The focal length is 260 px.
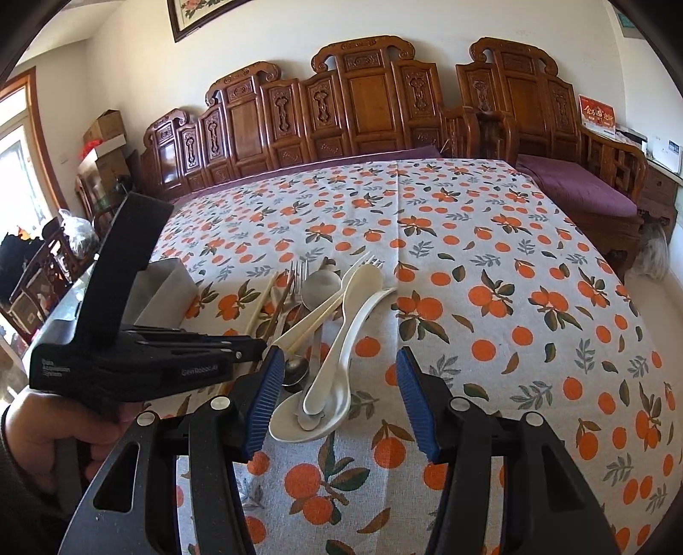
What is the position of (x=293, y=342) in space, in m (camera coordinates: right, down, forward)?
(-0.039, 0.046, 0.217)

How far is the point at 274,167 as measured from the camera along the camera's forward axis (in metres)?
1.315

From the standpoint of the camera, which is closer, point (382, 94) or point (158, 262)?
point (158, 262)

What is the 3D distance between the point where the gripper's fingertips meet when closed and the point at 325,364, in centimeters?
6.5

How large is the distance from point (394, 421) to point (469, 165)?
1.962 ft

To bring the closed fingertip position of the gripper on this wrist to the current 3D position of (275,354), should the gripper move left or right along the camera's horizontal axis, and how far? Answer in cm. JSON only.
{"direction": "left", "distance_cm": 2.9}

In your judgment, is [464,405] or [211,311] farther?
[211,311]

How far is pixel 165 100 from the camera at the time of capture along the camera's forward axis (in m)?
1.186

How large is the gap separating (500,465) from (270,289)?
0.924 ft

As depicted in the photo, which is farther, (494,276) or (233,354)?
(494,276)

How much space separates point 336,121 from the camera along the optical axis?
3.696ft

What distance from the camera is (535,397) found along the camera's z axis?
14.1 centimetres

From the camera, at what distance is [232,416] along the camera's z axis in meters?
0.070

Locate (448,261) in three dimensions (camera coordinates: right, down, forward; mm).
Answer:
(121, -30, 276)

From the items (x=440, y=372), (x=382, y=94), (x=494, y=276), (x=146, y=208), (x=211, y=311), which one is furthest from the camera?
(x=382, y=94)

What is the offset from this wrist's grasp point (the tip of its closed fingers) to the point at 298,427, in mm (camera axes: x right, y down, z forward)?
(-30, 58, 30)

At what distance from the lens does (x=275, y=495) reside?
13.0cm

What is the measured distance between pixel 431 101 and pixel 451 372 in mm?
1286

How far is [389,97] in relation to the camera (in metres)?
1.009

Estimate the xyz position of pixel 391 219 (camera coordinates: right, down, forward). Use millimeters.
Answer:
(74, -101, 371)

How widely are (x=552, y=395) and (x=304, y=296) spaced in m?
0.249

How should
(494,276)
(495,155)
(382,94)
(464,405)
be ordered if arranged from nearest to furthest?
1. (464,405)
2. (494,276)
3. (495,155)
4. (382,94)

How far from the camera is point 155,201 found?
0.342 ft

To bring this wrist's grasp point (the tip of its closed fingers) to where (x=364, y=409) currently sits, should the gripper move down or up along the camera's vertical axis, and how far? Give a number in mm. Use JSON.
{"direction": "down", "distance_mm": 49}

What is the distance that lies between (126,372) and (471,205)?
45.0 cm

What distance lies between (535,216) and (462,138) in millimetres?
544

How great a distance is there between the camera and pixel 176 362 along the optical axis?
0.338ft
